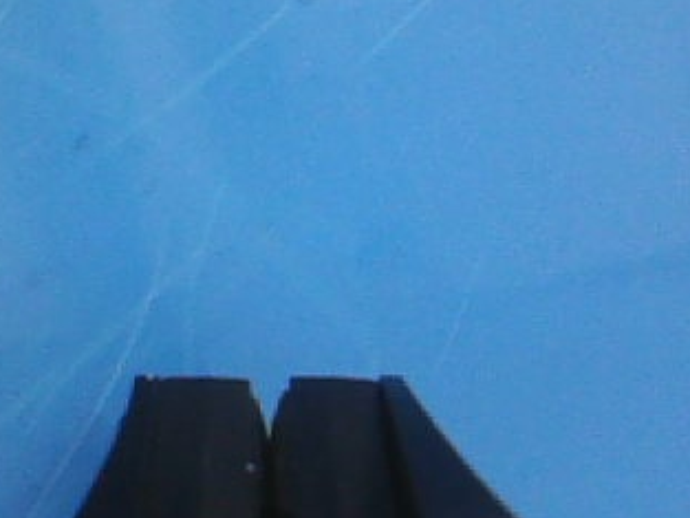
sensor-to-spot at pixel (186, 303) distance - 0.181 meters
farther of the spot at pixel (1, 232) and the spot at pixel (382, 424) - the spot at pixel (1, 232)
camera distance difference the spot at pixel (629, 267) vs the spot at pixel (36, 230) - 0.032 meters
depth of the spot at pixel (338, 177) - 0.186 meters
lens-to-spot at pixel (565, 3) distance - 0.195 meters
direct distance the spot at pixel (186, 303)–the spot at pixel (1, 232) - 0.032 meters
